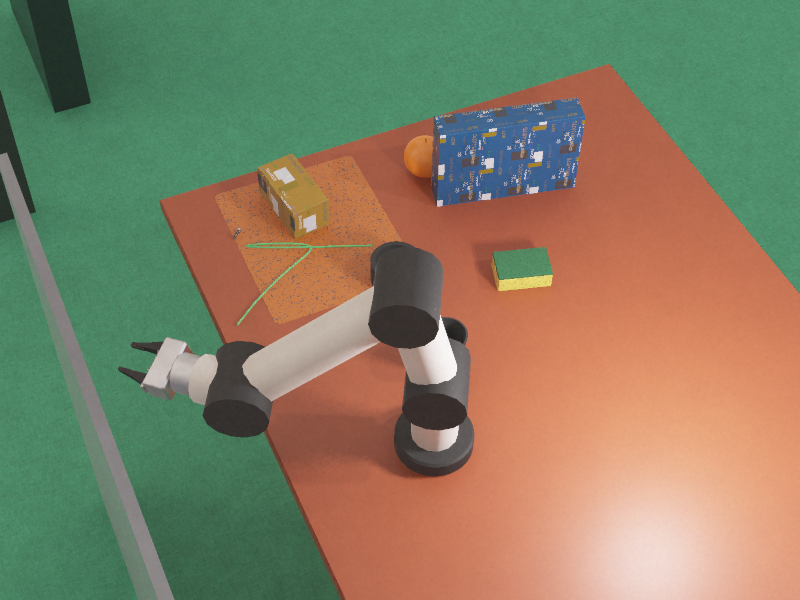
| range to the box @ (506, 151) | 2.46 m |
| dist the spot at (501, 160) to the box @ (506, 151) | 0.02 m |
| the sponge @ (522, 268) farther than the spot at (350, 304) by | 0.48 m |
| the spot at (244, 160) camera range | 3.91 m |
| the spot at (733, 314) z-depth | 2.38 m |
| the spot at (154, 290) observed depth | 3.59 m |
